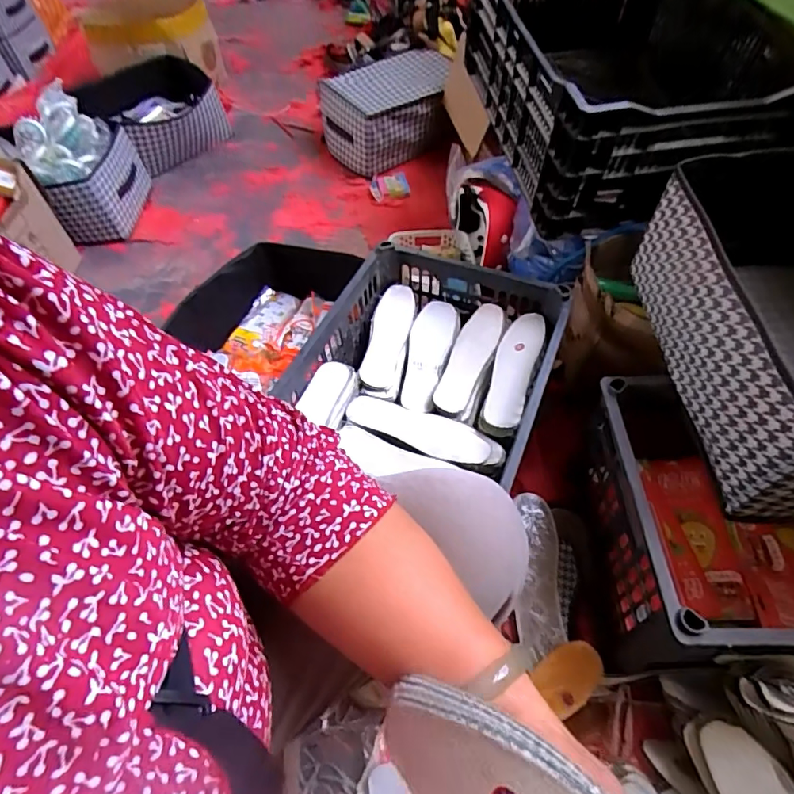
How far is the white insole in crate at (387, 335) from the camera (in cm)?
85.6
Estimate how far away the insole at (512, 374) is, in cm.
78.5
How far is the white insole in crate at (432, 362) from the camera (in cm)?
83.8
